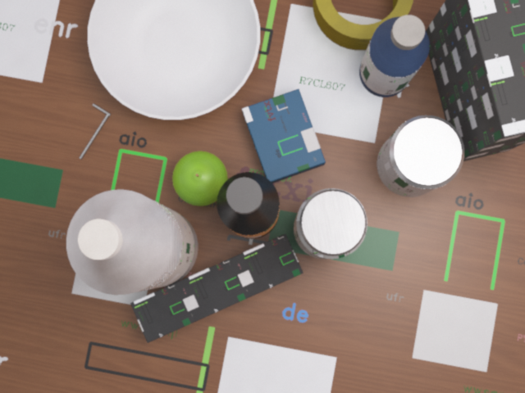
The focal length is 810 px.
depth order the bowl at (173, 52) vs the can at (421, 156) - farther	bowl
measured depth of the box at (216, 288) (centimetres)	86.6
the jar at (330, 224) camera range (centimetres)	76.4
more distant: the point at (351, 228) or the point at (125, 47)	point at (125, 47)
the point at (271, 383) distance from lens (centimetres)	89.2
